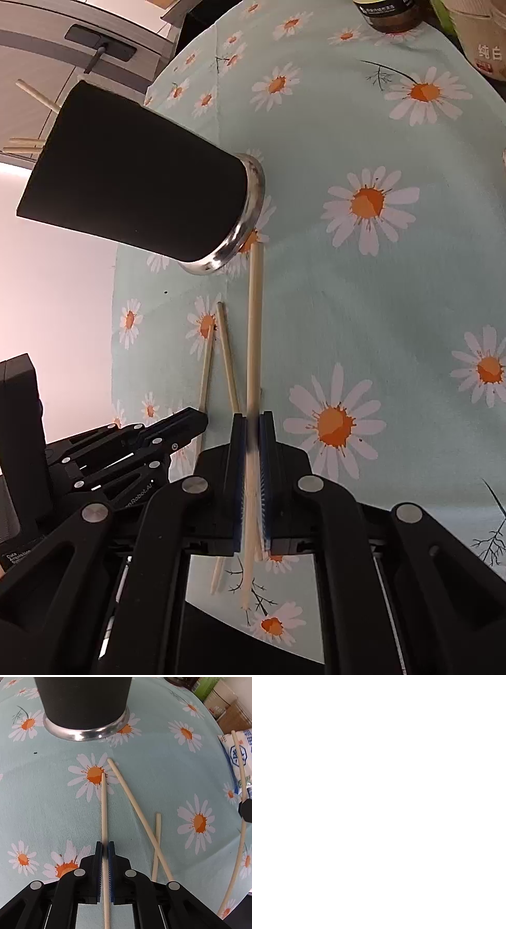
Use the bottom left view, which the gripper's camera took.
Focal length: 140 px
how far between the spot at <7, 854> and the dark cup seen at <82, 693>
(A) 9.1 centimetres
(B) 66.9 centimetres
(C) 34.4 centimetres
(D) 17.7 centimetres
D
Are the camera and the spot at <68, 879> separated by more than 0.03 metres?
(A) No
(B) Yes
B
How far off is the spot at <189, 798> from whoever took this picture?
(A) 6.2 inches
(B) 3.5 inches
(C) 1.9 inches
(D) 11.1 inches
A
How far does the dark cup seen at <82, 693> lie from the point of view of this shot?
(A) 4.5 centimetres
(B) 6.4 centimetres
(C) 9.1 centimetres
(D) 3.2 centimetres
C
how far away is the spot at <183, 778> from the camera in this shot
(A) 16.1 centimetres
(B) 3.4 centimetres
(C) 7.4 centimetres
A
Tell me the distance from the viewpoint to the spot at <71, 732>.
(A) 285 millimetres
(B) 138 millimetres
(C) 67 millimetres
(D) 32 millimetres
B
